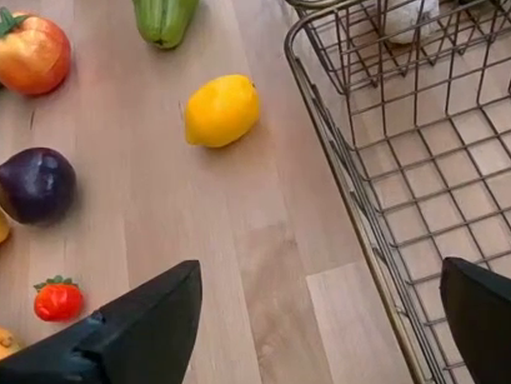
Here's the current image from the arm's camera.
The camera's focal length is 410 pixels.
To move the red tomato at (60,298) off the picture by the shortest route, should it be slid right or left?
Left
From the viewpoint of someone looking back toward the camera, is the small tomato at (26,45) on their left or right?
Right
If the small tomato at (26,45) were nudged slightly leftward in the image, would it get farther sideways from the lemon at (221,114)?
Yes
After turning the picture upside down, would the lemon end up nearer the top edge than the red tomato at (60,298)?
No
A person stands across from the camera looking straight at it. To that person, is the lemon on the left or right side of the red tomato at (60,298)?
Left
